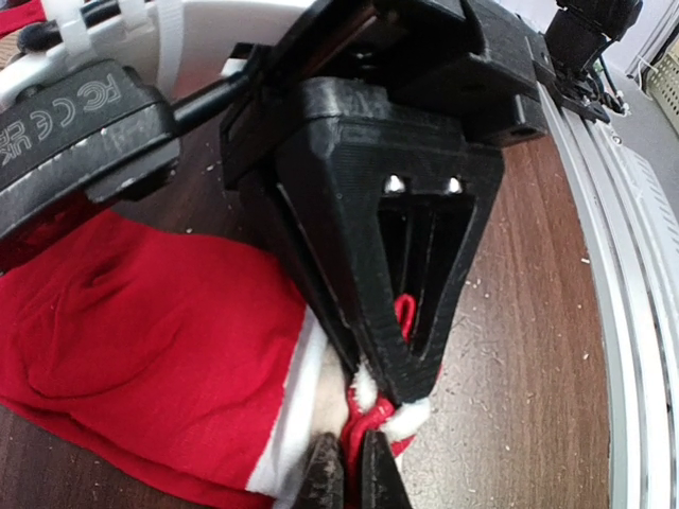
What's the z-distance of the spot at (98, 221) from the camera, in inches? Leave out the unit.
4.7
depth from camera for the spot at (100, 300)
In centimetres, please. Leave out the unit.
10.3
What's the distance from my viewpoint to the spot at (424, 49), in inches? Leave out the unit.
2.4
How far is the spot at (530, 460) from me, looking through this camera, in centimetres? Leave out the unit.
10.9
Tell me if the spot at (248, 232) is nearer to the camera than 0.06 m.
no
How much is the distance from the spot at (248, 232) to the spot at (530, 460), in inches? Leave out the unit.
5.6
